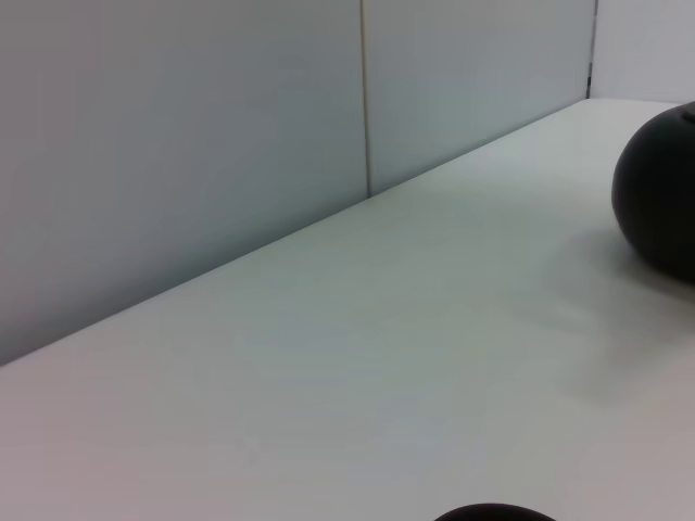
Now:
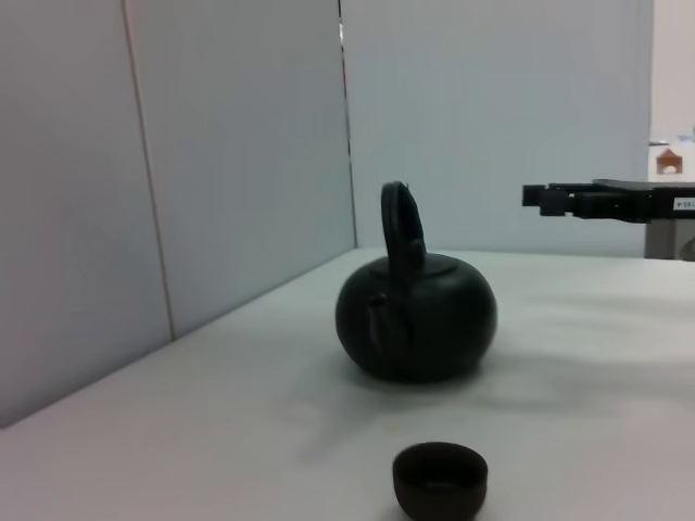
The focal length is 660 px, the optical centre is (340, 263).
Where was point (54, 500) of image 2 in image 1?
[241, 398]
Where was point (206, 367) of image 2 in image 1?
[417, 236]
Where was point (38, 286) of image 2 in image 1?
[221, 113]
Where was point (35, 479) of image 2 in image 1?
[216, 361]
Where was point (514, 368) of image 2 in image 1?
out of view
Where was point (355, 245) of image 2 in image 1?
[587, 95]
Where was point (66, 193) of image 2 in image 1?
out of view
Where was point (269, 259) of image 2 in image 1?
[487, 104]
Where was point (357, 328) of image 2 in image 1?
[663, 202]
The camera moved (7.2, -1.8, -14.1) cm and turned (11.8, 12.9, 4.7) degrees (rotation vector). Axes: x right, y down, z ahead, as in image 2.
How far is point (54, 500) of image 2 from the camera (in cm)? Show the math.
In image 1: (241, 398)
Lens distortion: small
Without the rotation = (241, 398) rotated by (-11.8, -12.9, -4.7) degrees = (87, 578)
Disparity in y = 578 − 500 = 78 px
Pixels from centre = 578 − 263 = 315 px
Depth = (focal length × move down − pixels from centre × move ahead) ÷ disparity = (660 × (-1.8) − 315 × (-14.1)) ÷ 78 = (-1188 − (-4441.5)) ÷ 78 = 3253.5 ÷ 78 = 41.7 cm
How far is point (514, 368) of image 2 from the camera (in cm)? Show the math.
In image 1: out of view, so can't triangulate
Depth by eye ≈ 54.2 cm
